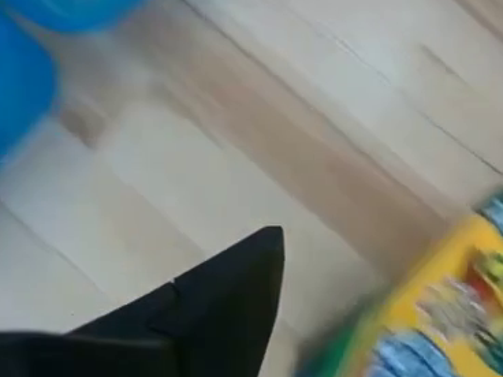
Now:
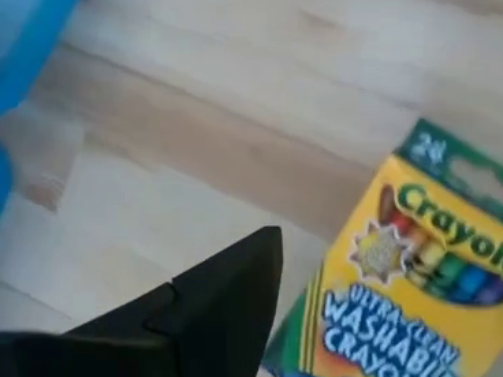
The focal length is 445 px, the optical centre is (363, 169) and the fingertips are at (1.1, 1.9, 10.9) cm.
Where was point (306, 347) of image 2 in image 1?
[346, 375]
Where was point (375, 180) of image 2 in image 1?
[457, 236]
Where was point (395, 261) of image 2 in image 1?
[461, 319]
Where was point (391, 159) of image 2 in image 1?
[481, 220]
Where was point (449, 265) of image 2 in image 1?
out of view
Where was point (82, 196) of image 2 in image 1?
[128, 143]
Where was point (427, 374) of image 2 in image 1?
out of view
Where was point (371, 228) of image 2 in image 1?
[445, 283]
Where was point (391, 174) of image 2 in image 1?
[482, 238]
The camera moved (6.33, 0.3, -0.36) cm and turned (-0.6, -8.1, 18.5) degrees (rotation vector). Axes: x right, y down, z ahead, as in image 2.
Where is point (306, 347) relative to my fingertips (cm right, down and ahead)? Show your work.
Match in image 1: (346, 375)
Lens distortion: small
Corrected for the turn = (346, 375) rotated by (0.6, 8.1, -18.5) degrees = (474, 357)
Shift in x = 474 − 306 = 168 px
Pixels from centre = 474 − 363 = 111 px
Depth = (focal length × move right − pixels from centre × move ahead) / shift = (445 × 6.33 − 111 × (-0.36)) / 168 = (2816.85 − (-39.96)) / 168 = 2856.81 / 168 = 17.0 cm
Right of the camera = (x − centre x) × depth / focal length = (306 − 363) × 17.0 / 445 = -2.2 cm
Down from the camera = (y − centre y) × depth / focal length = (347 − 169) × 17.0 / 445 = 6.8 cm
Offset = (right, down, depth) − fingertips = (-2.2, 6.8, 17.0) − (1.1, 1.9, 10.9) = (-3.3, 4.9, 6.1) cm
Between the fingers? no
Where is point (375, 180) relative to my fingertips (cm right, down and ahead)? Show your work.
Match in image 1: (457, 236)
Lens distortion: small
Corrected for the turn = (457, 236) rotated by (0.6, 8.1, -18.5) degrees = (541, 189)
Shift in x = 541 − 375 = 166 px
Pixels from centre = 541 − 363 = 178 px
Depth = (focal length × move right − pixels from centre × move ahead) / shift = (445 × 6.33 − 178 × (-0.36)) / 166 = (2816.85 − (-64.08)) / 166 = 2880.93 / 166 = 17.4 cm
Right of the camera = (x − centre x) × depth / focal length = (375 − 363) × 17.4 / 445 = 0.5 cm
Down from the camera = (y − centre y) × depth / focal length = (180 − 169) × 17.4 / 445 = 0.4 cm
Offset = (right, down, depth) − fingertips = (0.5, 0.4, 17.4) − (1.1, 1.9, 10.9) = (-0.6, -1.5, 6.5) cm
Between the fingers? no
